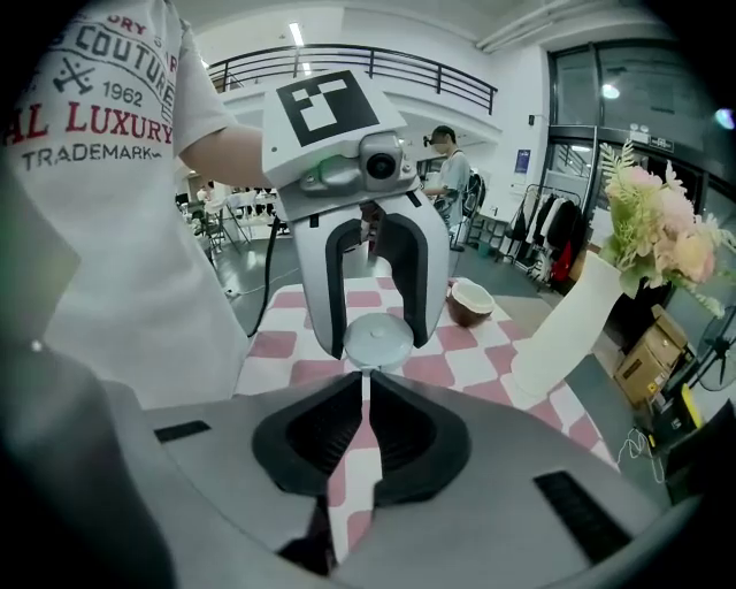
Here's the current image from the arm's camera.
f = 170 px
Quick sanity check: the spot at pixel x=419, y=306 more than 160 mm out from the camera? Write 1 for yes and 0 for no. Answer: 0
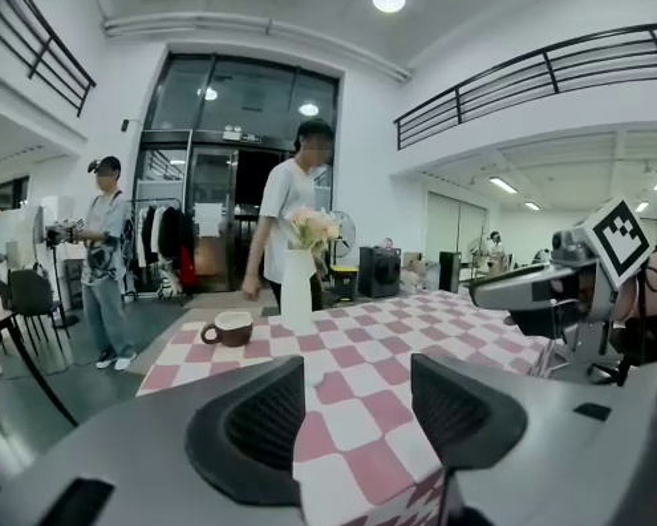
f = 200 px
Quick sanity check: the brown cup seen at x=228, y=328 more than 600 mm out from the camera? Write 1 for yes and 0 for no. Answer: 0
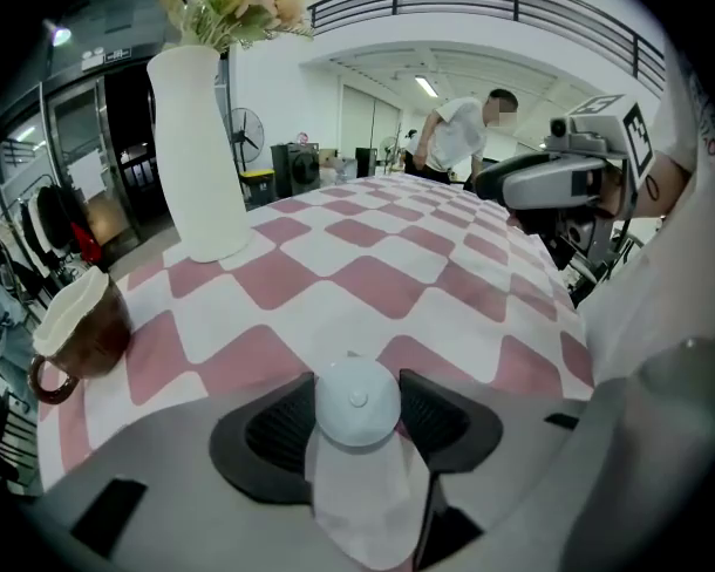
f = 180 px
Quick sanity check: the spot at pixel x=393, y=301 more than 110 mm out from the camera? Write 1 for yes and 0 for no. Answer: 1
